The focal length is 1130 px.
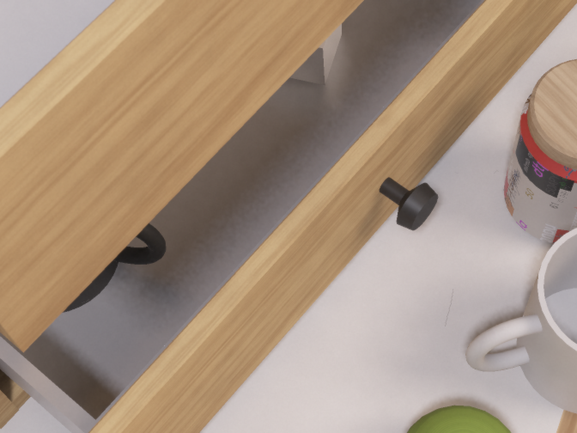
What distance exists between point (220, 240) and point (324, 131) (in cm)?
9.7

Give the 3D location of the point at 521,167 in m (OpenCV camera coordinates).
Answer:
(0.130, -0.027, 0.631)

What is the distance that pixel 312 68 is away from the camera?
702 mm

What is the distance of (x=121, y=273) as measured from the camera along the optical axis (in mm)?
665

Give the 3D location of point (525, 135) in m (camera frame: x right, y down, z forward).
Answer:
(0.129, -0.044, 0.612)

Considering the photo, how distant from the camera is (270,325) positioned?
0.609m

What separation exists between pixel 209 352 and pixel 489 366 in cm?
16.0

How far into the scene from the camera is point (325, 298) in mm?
670

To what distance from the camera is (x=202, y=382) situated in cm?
57.4

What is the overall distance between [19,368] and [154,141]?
223 millimetres

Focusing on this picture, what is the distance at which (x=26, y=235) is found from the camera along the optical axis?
1.142ft

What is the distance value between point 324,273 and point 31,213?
0.310 metres

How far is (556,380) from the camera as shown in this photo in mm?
603

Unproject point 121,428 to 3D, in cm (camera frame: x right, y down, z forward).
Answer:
(-7.7, 9.8, 52.1)

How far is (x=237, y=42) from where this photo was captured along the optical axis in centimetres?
38.5

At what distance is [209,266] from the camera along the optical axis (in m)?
0.664

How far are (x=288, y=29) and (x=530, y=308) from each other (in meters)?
0.255
